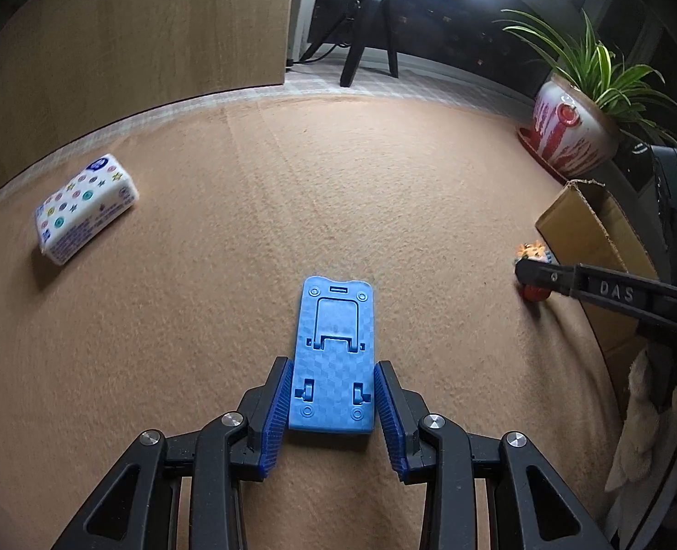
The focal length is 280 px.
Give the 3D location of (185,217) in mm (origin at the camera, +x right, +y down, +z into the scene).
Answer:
(-96, -38, 157)

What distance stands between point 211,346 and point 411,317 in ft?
0.350

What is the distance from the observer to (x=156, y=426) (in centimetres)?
9.6

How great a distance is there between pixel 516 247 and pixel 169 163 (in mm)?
294

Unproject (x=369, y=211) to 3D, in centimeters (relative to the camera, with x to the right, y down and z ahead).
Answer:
(2.1, -4.3, 18.9)

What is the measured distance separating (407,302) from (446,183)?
0.441 ft

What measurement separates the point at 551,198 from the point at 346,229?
12.22 inches

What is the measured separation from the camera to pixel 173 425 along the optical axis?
9.9 cm

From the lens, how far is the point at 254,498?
9.0 cm

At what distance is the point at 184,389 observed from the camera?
109 millimetres

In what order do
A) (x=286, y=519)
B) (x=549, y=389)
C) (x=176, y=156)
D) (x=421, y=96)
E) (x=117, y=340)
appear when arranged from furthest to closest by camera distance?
(x=421, y=96) → (x=176, y=156) → (x=549, y=389) → (x=117, y=340) → (x=286, y=519)

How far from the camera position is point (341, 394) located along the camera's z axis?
0.114 metres

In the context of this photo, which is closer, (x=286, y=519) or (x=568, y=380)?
(x=286, y=519)

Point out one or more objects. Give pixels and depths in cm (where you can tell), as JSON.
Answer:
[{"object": "white tissue pack", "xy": [85, 207]}, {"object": "wooden panel", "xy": [125, 39]}, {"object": "blue plastic phone stand", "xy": [335, 353], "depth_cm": 12.5}, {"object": "red-and-white plant pot", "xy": [570, 126]}]

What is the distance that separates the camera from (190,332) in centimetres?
12.4

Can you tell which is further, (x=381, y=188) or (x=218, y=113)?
(x=218, y=113)

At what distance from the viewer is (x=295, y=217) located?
0.173 metres

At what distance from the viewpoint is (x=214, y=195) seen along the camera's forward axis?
0.171 m
